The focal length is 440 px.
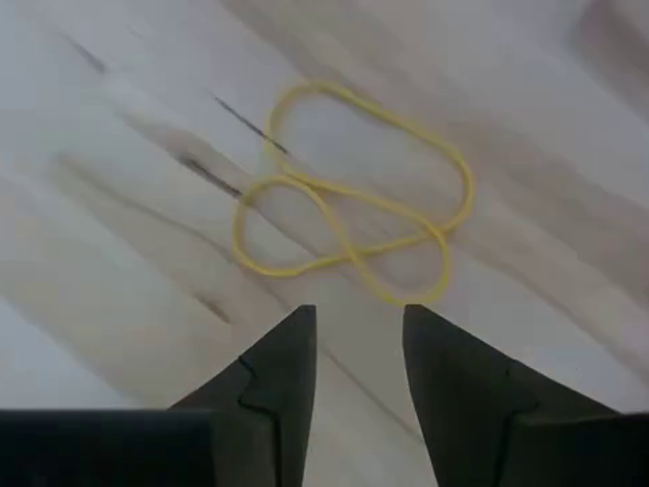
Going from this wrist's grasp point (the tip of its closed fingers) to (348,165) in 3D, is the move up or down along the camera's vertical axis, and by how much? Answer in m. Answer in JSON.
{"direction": "up", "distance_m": 0.044}

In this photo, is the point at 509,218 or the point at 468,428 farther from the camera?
the point at 509,218

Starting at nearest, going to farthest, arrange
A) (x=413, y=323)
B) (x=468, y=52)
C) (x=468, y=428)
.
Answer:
(x=468, y=428) < (x=413, y=323) < (x=468, y=52)

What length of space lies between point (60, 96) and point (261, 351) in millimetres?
126

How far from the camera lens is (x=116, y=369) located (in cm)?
15.3

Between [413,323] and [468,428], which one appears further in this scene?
[413,323]

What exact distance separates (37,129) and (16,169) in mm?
16

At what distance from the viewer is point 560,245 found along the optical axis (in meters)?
0.14

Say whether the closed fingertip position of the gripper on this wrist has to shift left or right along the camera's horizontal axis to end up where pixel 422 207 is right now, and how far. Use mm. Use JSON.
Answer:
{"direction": "right", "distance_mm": 23}

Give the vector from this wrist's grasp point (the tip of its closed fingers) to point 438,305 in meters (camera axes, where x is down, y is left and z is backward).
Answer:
(0.001, -0.028, -0.035)

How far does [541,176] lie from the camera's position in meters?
0.14

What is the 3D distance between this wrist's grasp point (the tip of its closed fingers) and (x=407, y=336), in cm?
1.2

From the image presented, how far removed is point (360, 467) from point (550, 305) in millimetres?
84

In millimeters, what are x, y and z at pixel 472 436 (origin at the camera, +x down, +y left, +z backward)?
(31, -23, -69)

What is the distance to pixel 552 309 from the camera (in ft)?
0.47

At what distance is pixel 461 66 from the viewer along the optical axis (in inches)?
5.47

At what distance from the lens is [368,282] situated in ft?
0.48

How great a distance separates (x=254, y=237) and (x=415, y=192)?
0.180 ft

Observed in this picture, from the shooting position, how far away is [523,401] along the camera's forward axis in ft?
0.20

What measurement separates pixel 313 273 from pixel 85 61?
4.14 inches

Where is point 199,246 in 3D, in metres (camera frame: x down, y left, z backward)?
(0.001, 0.042, -0.148)

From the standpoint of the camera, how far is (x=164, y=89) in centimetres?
14.6

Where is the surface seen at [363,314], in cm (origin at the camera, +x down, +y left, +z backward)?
(2.4, -1.3, -14.6)

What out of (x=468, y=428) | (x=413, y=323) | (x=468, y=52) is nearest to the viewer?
(x=468, y=428)

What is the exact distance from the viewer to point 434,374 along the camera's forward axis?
0.275 feet

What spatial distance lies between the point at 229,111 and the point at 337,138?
0.121ft

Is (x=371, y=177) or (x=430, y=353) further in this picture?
(x=371, y=177)
